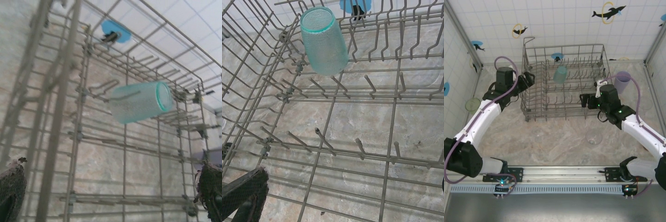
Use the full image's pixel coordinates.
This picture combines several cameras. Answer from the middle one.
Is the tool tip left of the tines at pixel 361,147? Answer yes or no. Yes
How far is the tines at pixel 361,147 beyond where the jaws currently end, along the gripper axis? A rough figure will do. The fingertips would come level with the tines at pixel 361,147 after a forward move of 0.16 m.
